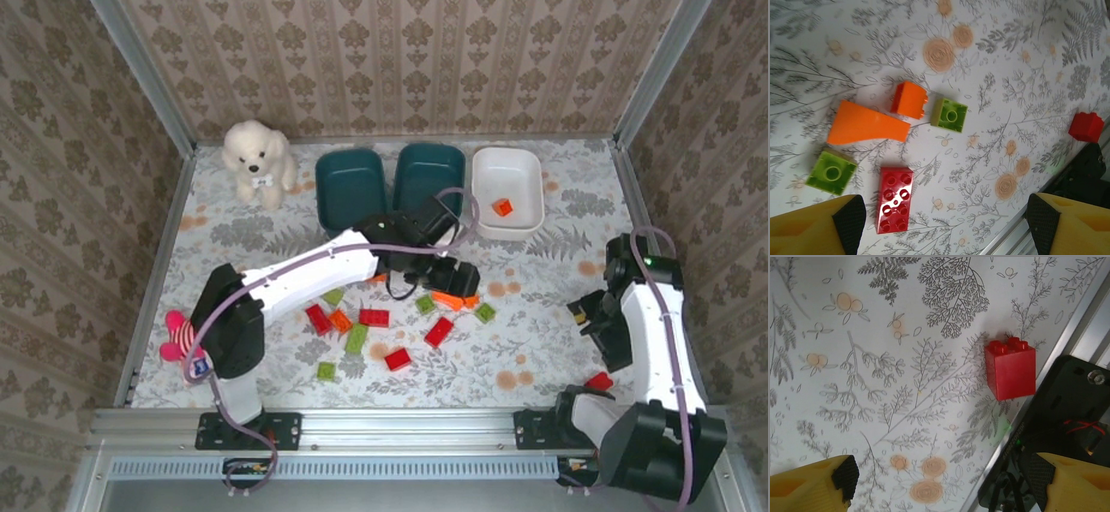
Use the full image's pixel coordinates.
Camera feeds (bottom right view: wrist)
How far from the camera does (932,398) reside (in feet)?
0.651

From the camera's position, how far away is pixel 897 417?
205 mm

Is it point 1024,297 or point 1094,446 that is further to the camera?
point 1094,446

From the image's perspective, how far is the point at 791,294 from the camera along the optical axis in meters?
0.157

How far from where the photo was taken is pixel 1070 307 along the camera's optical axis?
17.1cm

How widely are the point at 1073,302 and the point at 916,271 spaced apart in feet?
0.427

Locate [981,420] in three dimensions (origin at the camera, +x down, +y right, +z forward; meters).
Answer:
(0.037, 0.041, 0.211)

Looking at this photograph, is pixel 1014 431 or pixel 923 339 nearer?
pixel 923 339

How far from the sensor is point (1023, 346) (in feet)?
0.505

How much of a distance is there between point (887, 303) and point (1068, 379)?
0.573ft

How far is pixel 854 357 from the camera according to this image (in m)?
0.179

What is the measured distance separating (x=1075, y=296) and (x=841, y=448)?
0.261m

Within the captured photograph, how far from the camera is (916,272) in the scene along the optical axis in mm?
155

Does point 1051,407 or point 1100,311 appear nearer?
point 1100,311

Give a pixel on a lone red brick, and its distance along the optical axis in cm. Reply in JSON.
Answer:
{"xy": [1010, 368], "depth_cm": 15.6}

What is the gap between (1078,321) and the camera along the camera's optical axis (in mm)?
177

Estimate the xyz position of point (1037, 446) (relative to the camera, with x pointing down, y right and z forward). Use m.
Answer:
(0.058, 0.091, 0.195)

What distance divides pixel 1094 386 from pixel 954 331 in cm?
14.6
